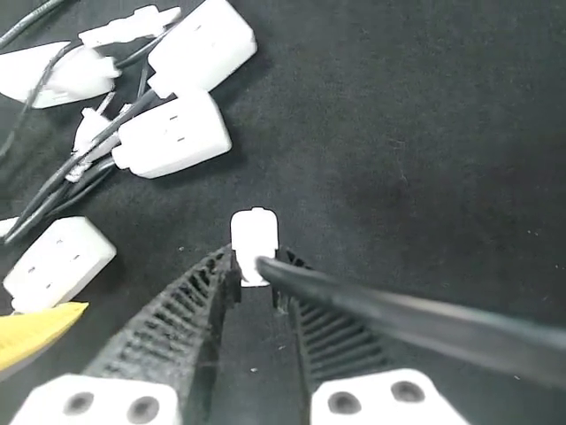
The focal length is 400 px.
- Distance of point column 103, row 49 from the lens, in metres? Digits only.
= 0.226
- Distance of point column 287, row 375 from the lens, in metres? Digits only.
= 0.200
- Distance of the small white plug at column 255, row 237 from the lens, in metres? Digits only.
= 0.132
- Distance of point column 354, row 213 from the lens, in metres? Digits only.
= 0.201
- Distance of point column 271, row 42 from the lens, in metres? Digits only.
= 0.213
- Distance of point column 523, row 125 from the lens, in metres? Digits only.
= 0.193
